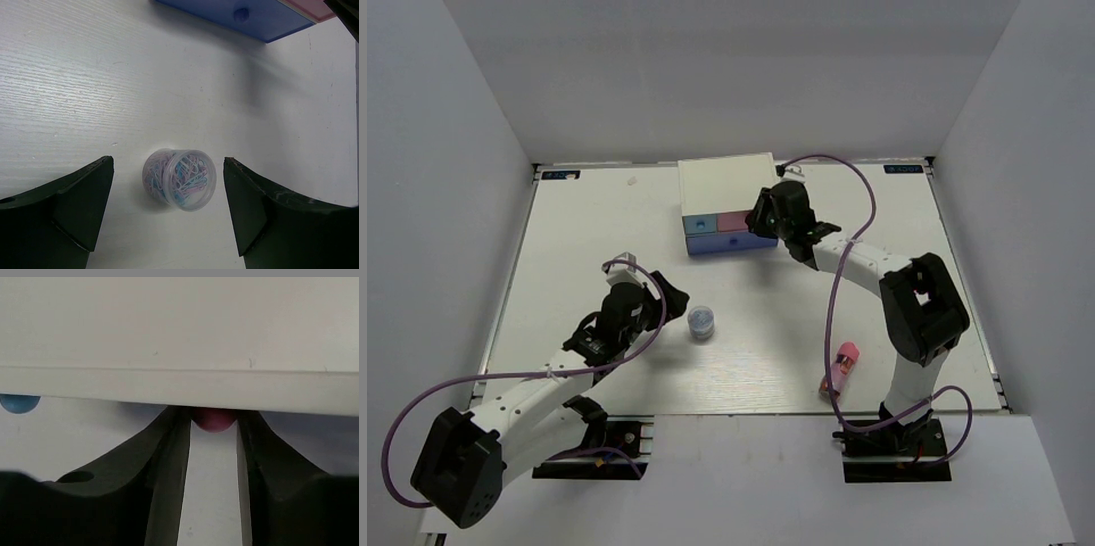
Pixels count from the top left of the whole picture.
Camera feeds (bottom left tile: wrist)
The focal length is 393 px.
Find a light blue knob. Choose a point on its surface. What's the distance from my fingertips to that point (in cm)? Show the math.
Where the fingertips would meet: pixel (213, 407), depth: about 14.9 cm
Light blue knob: pixel (18, 403), depth: about 18.9 cm
Forward = object depth - fingertip depth = 18.9 - 14.9 = 4.0 cm
Right of the fingertips: about -9.7 cm
Down from the fingertips: about 0.3 cm
Straight-line distance = sqrt(forward^2 + right^2 + down^2) = sqrt(4.0^2 + (-9.7)^2 + 0.3^2) = 10.5 cm
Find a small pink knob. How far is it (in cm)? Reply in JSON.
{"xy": [212, 417], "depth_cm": 14.3}
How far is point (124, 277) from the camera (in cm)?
12.0
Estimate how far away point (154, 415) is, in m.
0.306
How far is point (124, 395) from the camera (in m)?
0.114
